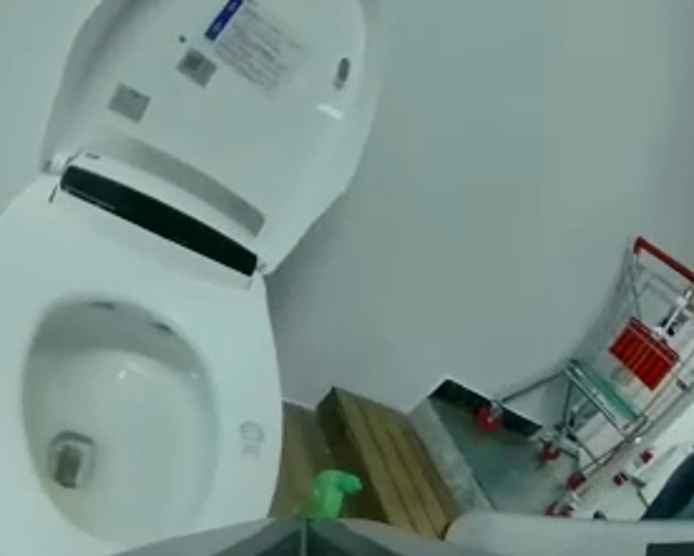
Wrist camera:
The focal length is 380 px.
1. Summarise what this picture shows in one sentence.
A white toilet with its lid raised stands by a pale wall, with wooden slats and a small bright green object beside it and a metal shopping cart with red parts off to the right.
2. Could you check which is nearer to the camera, point (x=81, y=33) or the toilet lid at (x=157, y=8)? Answer in a sentence.
Between point (x=81, y=33) and the toilet lid at (x=157, y=8), the one that comes first in depth is point (x=81, y=33).
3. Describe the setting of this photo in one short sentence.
It is an indoor space with plain, pale walls.
4. how much farther is point (x=592, y=413) compared to point (x=355, y=388)
Measure in metres. A rough figure will do. Answer in a sentence.
Seen from the camera, point (x=592, y=413) lies further off than point (x=355, y=388) by about 0.41 m.
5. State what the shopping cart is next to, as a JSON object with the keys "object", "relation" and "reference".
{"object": "shopping cart", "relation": "next to", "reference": "wall"}
6. Compute the depth of point (x=564, y=245) in camera coordinates. Measure in metres. A rough figure will do. Tell me briefly.
The depth at point (x=564, y=245) is 1.07 m.
